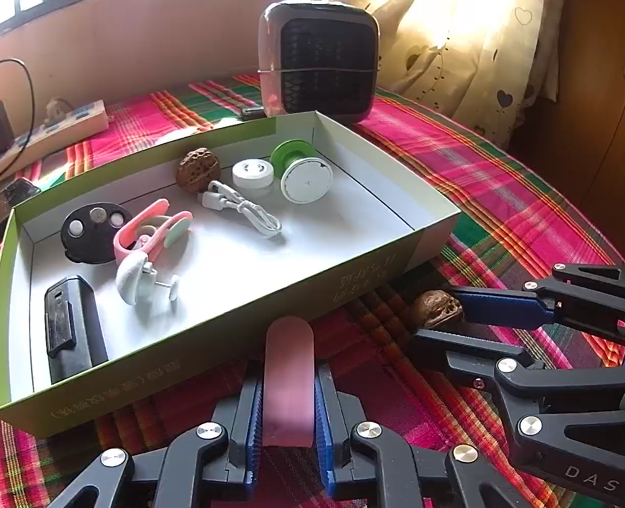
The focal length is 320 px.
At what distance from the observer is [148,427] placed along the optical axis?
0.330 ft

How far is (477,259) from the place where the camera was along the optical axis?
0.194m

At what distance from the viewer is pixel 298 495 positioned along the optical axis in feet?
0.299

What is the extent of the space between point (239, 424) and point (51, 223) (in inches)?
7.63

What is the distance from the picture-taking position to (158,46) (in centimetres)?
38.5

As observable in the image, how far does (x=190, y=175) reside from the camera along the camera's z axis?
188mm

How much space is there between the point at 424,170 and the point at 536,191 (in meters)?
0.160

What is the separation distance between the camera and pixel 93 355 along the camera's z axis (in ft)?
0.324

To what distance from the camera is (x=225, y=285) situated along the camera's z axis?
0.155 m

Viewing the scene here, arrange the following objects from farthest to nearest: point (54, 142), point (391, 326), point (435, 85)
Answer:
point (435, 85) > point (54, 142) > point (391, 326)

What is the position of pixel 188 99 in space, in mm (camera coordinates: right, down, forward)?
(-165, -218, 375)

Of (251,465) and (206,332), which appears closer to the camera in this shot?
(251,465)

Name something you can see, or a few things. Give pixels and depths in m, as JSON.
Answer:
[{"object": "box", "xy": [194, 346], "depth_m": 0.103}, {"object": "round black case", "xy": [94, 233], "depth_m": 0.149}, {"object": "white hook", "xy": [138, 281], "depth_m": 0.126}, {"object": "green-and-white spool", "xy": [302, 171], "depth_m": 0.188}, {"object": "black rectangular case", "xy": [74, 328], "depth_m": 0.102}, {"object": "power strip", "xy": [30, 156], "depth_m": 0.248}]

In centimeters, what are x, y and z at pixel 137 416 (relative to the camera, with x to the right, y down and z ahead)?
(-7.2, 6.6, 10.3)

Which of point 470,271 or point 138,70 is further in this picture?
point 138,70

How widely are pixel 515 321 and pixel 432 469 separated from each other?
0.099 metres

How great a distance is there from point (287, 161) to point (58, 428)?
0.201m

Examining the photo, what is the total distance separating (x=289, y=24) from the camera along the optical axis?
0.735 ft
